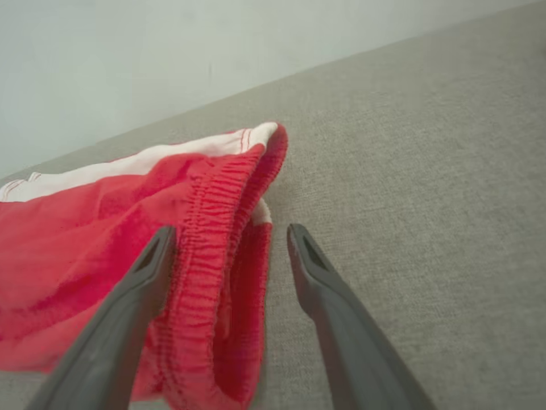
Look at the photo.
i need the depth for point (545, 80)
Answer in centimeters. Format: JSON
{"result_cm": 18.7}
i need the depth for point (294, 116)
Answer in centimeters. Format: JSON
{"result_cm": 23.8}
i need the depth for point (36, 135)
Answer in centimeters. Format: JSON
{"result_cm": 51.1}
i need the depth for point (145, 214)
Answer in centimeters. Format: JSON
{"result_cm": 12.0}
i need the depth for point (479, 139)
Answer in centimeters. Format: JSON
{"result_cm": 16.4}
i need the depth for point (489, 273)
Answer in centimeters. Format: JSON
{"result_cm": 11.3}
